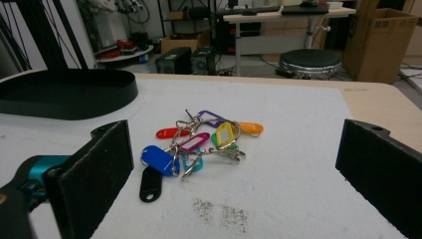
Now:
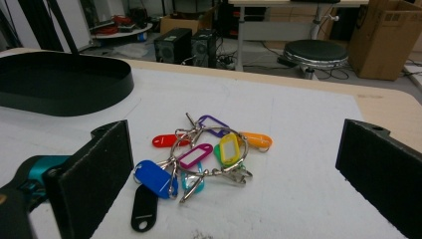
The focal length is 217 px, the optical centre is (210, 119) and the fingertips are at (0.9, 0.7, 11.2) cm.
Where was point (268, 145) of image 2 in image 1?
[259, 131]
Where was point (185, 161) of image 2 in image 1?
[185, 147]
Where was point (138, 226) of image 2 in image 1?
[146, 197]
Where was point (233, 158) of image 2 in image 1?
[228, 140]
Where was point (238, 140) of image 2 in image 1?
[232, 128]
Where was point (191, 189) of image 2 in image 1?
[191, 166]
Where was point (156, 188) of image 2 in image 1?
[161, 168]
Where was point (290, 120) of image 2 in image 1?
[280, 111]
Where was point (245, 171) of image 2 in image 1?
[238, 151]
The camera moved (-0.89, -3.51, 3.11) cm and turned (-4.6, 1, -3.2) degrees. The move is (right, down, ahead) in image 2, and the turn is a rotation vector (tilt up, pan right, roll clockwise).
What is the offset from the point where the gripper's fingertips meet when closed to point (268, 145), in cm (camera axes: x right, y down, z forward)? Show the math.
Same point in image 1: (259, 131)
Lens distortion: small
Corrected for the turn = (259, 131) rotated by (4.6, -1, 3.2) degrees = (255, 116)
Shift in y = 116 - 145 = -29 px
Pixels from centre = 116 - 119 = -3 px
Depth = (focal length * move down - pixels from centre * move ahead) / shift = (217 * (-3.51) - (-3) * 3.11) / (-29) = (-761.67 - (-9.33)) / (-29) = -752.34 / (-29) = 25.9 cm
Right of the camera = (x - centre x) * depth / focal length = (268 - 210) * 25.9 / 217 = 6.9 cm
Down from the camera = (y - centre y) * depth / focal length = (145 - 119) * 25.9 / 217 = 3.1 cm
From the fingertips = (right, down, depth) - fingertips = (6.9, 3.1, 25.9) - (0.9, 0.7, 11.2) = (6.0, 2.4, 14.7) cm
Between the fingers? no
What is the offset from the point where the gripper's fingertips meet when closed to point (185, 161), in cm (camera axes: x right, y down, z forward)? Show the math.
Same point in image 1: (185, 147)
Lens distortion: small
Corrected for the turn = (185, 147) rotated by (4.6, -1, 3.2) degrees = (180, 128)
Shift in y = 128 - 161 = -33 px
Pixels from centre = 128 - 119 = 9 px
Depth = (focal length * move down - pixels from centre * move ahead) / shift = (217 * (-3.51) - 9 * 3.11) / (-33) = (-761.67 - 27.99) / (-33) = -789.66 / (-33) = 23.9 cm
Right of the camera = (x - centre x) * depth / focal length = (185 - 210) * 23.9 / 217 = -2.8 cm
Down from the camera = (y - centre y) * depth / focal length = (161 - 119) * 23.9 / 217 = 4.6 cm
From the fingertips = (right, down, depth) - fingertips = (-2.8, 4.6, 23.9) - (0.9, 0.7, 11.2) = (-3.7, 3.9, 12.7) cm
Between the fingers? no
